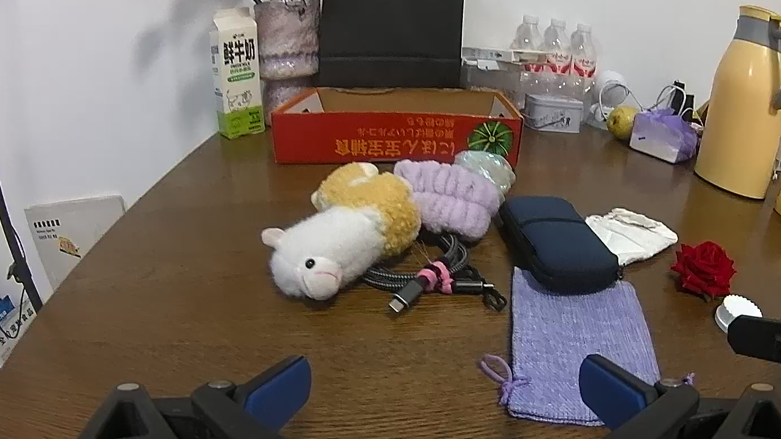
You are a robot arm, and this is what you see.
With x counting up from the image's left edge, would assigning the lilac pouch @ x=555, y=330's x to the plush toy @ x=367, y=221 by mistake give an x that is too small or too large?
too large
Looking from the camera, on which side of the plush toy would you find the lilac pouch, left or right?
right
